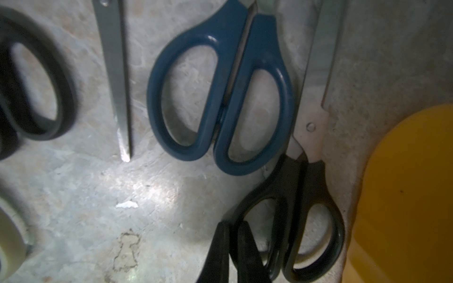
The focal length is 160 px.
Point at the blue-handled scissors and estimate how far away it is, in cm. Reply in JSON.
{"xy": [219, 32], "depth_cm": 7.0}
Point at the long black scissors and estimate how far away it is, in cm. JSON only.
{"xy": [295, 185], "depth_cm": 8.9}
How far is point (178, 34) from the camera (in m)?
0.075
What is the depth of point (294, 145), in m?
0.087
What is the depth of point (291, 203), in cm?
9.0
